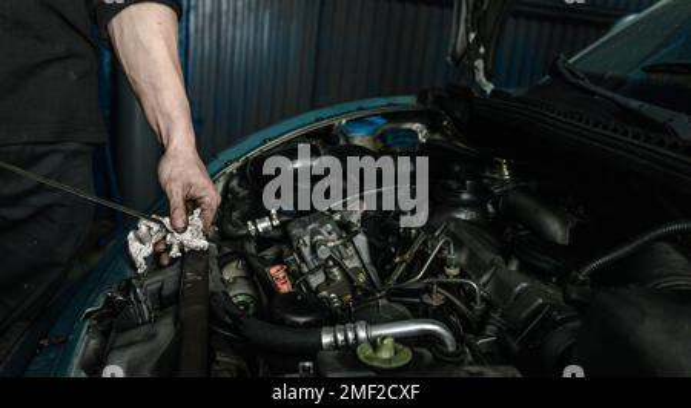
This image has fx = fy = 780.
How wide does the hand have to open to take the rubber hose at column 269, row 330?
approximately 3.6 centimetres
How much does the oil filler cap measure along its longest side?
approximately 7.5 centimetres
